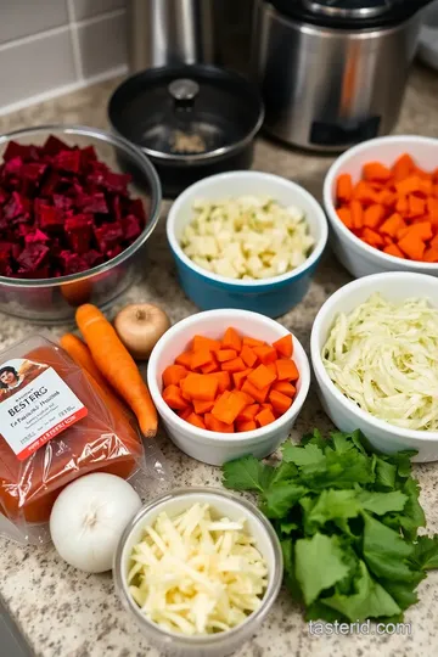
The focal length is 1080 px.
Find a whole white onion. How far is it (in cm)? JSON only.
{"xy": [91, 520], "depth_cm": 82.4}
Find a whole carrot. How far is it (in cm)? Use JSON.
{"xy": [117, 365], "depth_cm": 94.1}
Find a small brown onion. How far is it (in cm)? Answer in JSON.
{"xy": [141, 327], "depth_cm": 96.1}
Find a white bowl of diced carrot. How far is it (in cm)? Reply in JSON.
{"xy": [228, 383], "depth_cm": 91.8}
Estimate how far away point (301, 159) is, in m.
1.177
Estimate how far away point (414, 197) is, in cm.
104.3
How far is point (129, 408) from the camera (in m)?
0.944
